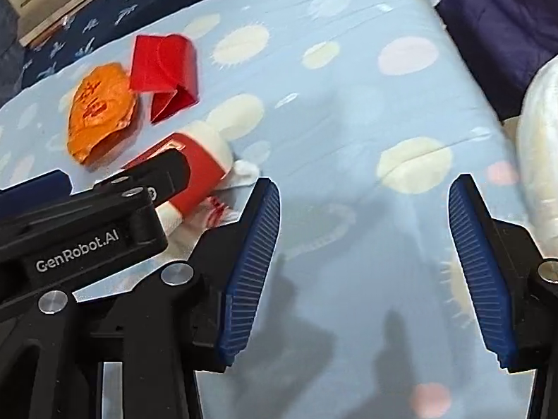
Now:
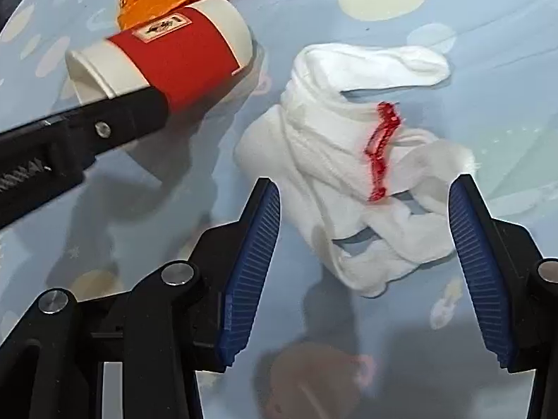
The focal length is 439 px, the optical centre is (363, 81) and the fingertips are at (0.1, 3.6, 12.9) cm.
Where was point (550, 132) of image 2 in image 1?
[318, 208]
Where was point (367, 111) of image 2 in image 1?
[205, 203]
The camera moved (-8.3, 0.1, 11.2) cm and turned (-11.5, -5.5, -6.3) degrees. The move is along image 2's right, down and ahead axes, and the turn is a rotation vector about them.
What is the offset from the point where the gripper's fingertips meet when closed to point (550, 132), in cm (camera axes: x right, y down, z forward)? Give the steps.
Same point in image 1: (318, 208)
Lens distortion: too large to triangulate
Depth ≈ 16.7 cm
Right of the camera ≈ 7.6 cm
Down from the camera ≈ 2.1 cm
From the fingertips = (right, down, depth) − fingertips = (7.6, 2.1, 16.7) − (0.1, 3.6, 12.9) = (7.5, -1.5, 3.8) cm
If I closed now, would that point be between the fingertips? no
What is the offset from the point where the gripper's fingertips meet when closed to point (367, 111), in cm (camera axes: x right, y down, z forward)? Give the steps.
Same point in image 1: (205, 203)
Lens distortion: too large to triangulate
Depth ≈ 17.5 cm
Right of the camera = (x − centre x) × depth / focal length = (367 − 363) × 17.5 / 439 = 0.2 cm
Down from the camera = (y − centre y) × depth / focal length = (111 − 81) × 17.5 / 439 = 1.2 cm
From the fingertips = (right, down, depth) − fingertips = (0.2, 1.2, 17.5) − (0.1, 3.6, 12.9) = (0.1, -2.4, 4.6) cm
If I closed now, would that point be between the fingertips? no
